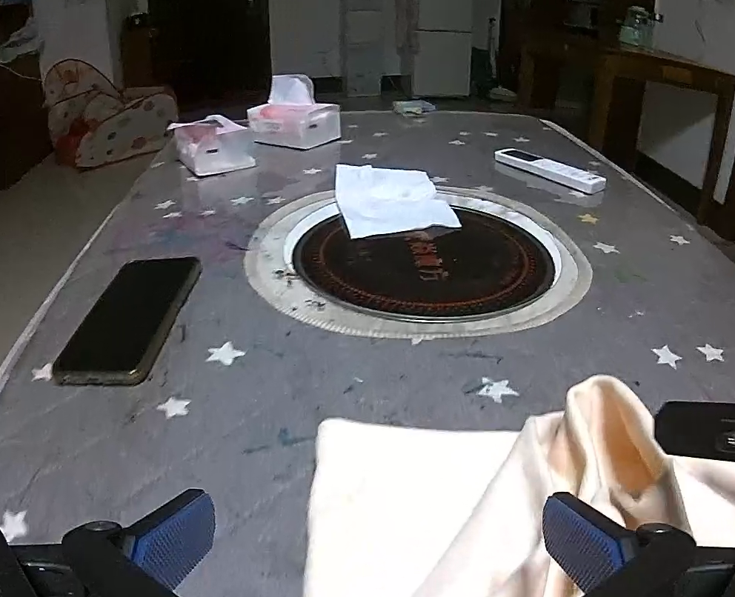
Tell me the distance from the viewpoint to the round black hotplate inset at <422, 272>. Answer in centimeters. Just the number. 47.0
Say how far the black phone at <130, 321> is from the round black hotplate inset at <422, 272>. Answer in centimeters. Just the number. 24.3
What's the depth to the grey star-patterned table at <304, 376>? Answer in centimeters. Just the number. 34.6
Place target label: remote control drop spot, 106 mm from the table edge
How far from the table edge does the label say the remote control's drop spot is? 106 mm
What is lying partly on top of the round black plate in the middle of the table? A white tissue is lying partly on top of the round black plate.
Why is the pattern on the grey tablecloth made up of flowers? The pattern on the grey tablecloth is made up of stars, not flowers.
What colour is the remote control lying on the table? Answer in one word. White
From this vantage point, how far off is the cream cloth at <422, 532>? Answer in centimeters. Just the number. 23.7
